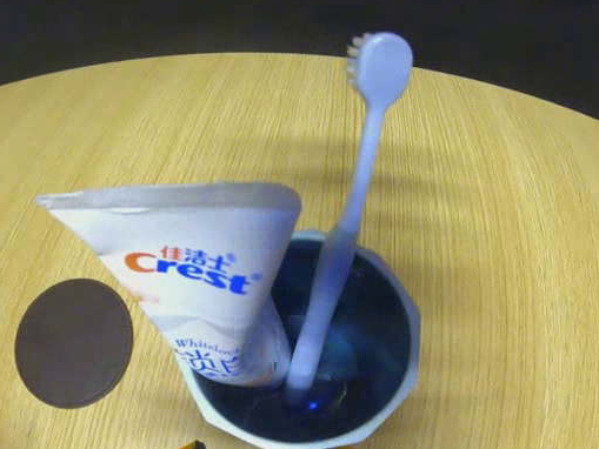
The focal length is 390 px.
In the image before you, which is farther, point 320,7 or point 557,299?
point 320,7

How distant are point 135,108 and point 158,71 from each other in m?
0.074

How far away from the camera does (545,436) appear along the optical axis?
164 millimetres

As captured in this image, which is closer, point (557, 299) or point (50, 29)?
point (557, 299)

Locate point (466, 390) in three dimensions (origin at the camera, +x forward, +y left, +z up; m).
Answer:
(0.187, -0.102, -0.105)

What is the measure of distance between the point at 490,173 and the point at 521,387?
0.187 metres

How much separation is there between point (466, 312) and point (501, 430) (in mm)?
88

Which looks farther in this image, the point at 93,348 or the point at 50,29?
the point at 50,29

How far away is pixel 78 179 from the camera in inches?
11.03

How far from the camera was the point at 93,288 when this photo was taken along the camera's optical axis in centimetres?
22.1

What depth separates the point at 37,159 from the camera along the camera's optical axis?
30.1 centimetres

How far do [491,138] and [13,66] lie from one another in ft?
1.886

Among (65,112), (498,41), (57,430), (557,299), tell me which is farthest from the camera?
(65,112)

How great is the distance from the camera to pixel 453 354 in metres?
0.200

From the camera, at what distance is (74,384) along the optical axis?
7.20 inches

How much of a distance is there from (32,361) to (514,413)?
0.316 metres

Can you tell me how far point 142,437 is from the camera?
168 mm

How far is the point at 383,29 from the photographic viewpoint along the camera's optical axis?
12.32 inches

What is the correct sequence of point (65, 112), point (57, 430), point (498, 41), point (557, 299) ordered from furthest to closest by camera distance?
point (65, 112)
point (498, 41)
point (557, 299)
point (57, 430)

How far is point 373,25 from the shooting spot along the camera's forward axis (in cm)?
30.9

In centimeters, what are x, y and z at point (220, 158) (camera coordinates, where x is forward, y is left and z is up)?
(28.8, 6.0, 6.0)

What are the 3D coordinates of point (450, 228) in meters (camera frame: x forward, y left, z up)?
(0.251, -0.106, 0.000)

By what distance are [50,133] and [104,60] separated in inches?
5.28
